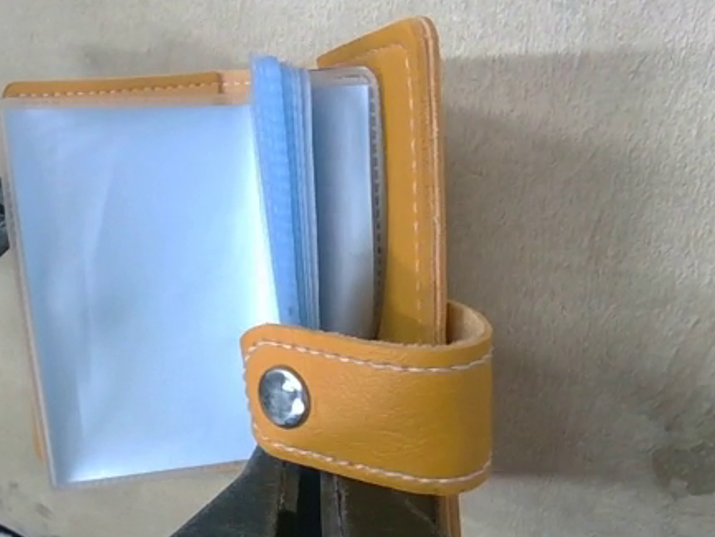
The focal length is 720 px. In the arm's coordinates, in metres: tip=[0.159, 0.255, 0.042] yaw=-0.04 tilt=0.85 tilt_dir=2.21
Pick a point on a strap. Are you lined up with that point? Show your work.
Strap: pixel (375, 415)
Spot straight below the gripper: (393, 388)
Gap right in the picture ~ 0.036 m, ignoring height (the point only appears left of the landing spot because of the viewpoint)
Gap up in the picture ~ 0.021 m, ignoring height (the point only appears below the landing spot because of the viewpoint)
Picture right, in the arm's axes = (cos(yaw), sin(yaw)) = (cos(-0.04), sin(-0.04)) = (0.999, -0.040)
Picture up, in the arm's axes = (-sin(yaw), cos(yaw)) = (0.040, 0.999)
Move = gap right * picture right + gap up * picture up = 0.036 * (0.999, -0.040) + 0.021 * (0.040, 0.999) = (0.037, 0.020) m
New position = tip + move = (0.159, 0.255) + (0.037, 0.020) = (0.196, 0.275) m
Length of the move = sqrt(0.037**2 + 0.020**2) = 0.042 m
Lined up (within 0.02 m)? 0.042 >= 0.02, so no
